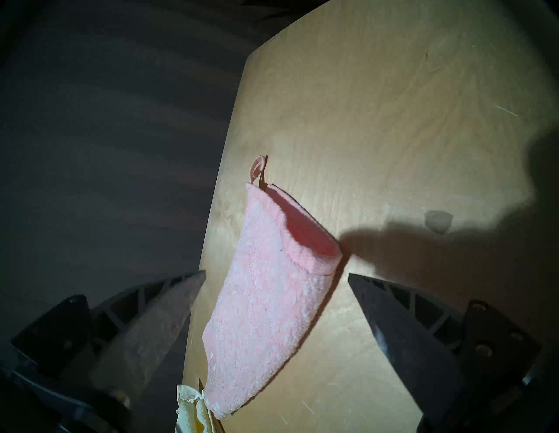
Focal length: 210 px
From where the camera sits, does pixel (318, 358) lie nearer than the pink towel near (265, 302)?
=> yep
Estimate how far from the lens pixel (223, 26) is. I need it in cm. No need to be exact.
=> 78 cm
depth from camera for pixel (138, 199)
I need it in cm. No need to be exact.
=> 87 cm
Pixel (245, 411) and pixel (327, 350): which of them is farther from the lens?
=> pixel (245, 411)
